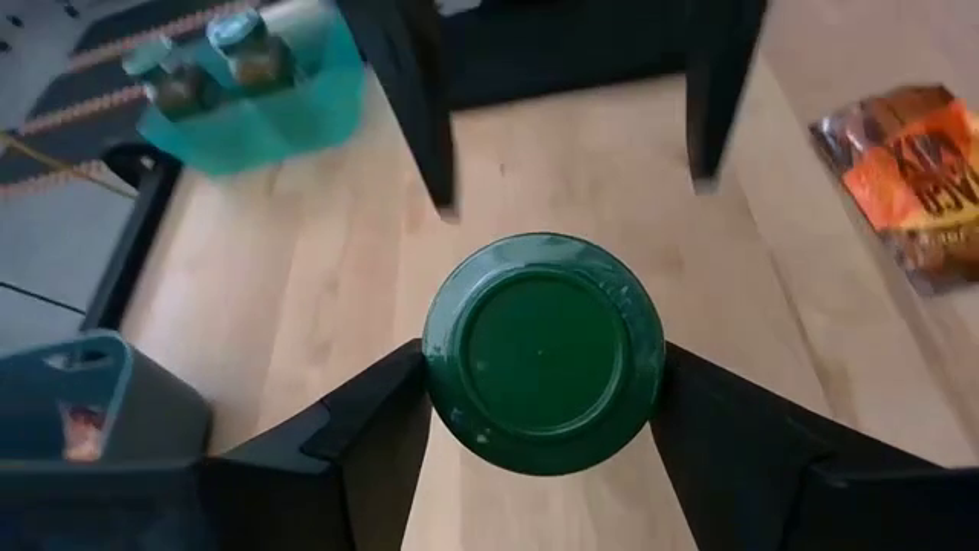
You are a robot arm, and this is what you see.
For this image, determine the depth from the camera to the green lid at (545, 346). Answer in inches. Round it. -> 3 in.
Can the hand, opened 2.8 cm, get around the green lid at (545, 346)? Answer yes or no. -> No.
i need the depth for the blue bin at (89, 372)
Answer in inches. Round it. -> 13 in.
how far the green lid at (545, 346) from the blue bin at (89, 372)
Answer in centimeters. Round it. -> 36 cm.
